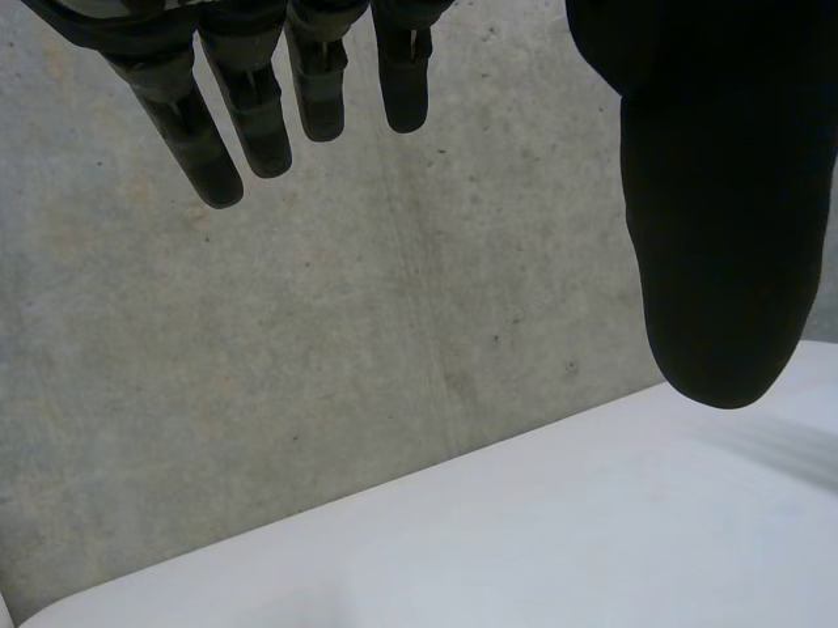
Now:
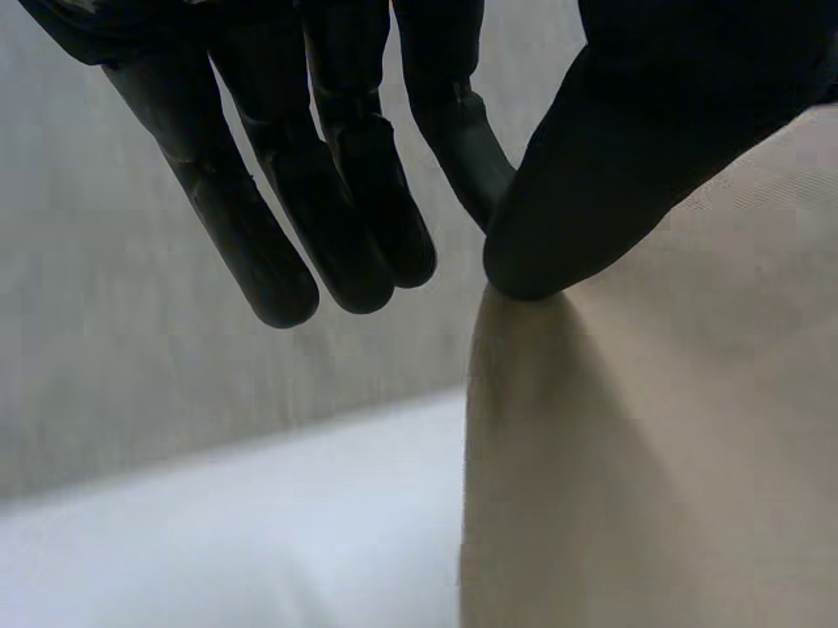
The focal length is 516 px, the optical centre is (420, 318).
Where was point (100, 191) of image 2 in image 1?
[306, 297]
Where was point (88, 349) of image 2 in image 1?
[310, 410]
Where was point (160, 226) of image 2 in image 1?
[347, 315]
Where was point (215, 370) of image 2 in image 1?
[394, 415]
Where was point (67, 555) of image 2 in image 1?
[329, 556]
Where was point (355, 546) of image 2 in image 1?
[526, 548]
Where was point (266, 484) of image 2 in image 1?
[447, 502]
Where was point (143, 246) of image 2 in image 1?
[337, 331]
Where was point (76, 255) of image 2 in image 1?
[296, 345]
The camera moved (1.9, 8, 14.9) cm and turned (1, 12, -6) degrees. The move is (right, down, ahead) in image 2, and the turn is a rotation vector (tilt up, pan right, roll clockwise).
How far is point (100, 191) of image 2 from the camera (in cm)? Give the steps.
Match in image 1: (306, 297)
Lens distortion: small
Corrected for the turn = (306, 297) rotated by (-1, -12, 6) degrees = (188, 286)
Parallax in y = 286 - 191 = 95 px
Pixels from centre = 286 - 318 = -32 px
Depth = (focal length × move down - pixels from centre × move ahead) / parallax = (516 × 8 - (-32) × 14.9) / 95 = (4128 - (-476.8)) / 95 = 4604.8 / 95 = 48.5 cm
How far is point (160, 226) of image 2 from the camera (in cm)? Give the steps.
Match in image 1: (347, 315)
Lens distortion: small
Corrected for the turn = (347, 315) rotated by (-1, -12, 6) degrees = (232, 310)
Parallax in y = 310 - 226 = 84 px
Pixels from centre = 310 - 318 = -8 px
Depth = (focal length × move down - pixels from centre × move ahead) / parallax = (516 × 8 - (-8) × 14.9) / 84 = (4128 - (-119.2)) / 84 = 4247.2 / 84 = 50.6 cm
